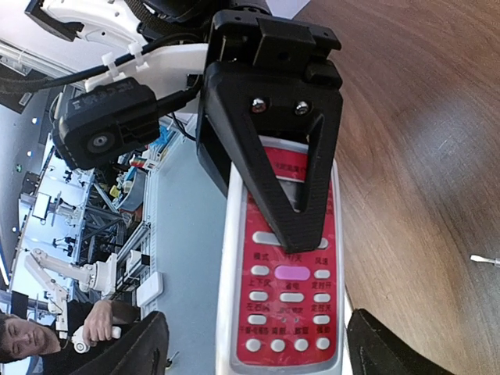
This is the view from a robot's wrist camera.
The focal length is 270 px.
<question>to point at the remote control near (x=280, y=308) how must the gripper move in left right and up down
(Unit: cm)</question>
<answer>Right: 0.8 cm, up: 0.9 cm</answer>
